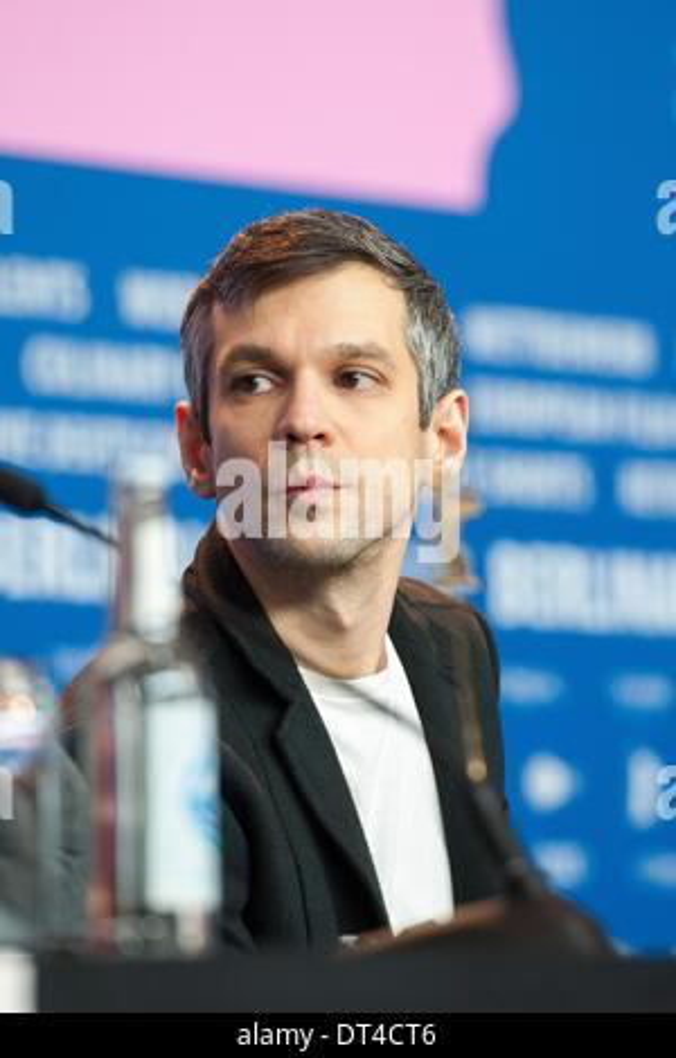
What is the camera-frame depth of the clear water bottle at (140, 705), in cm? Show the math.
Edge pixels: (137, 457), (158, 950)
Physical span across the view ≈ 24.5 cm
Apparent span = sqrt((158 - 137)^2 + (950 - 457)^2) = 493 px
Focal length ≈ 7290 px
Distance from the camera = focal length * physical span / apparent span = 7290 * 24.5 / 493 = 362.3 cm
